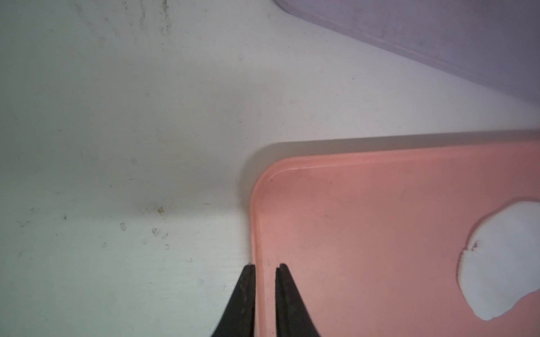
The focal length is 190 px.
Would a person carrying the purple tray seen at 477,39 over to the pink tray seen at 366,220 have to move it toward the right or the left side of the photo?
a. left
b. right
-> a
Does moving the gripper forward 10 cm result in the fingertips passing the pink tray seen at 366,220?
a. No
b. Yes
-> b
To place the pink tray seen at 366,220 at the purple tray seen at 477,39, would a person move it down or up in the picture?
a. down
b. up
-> b
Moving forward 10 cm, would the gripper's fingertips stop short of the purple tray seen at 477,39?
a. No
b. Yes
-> b
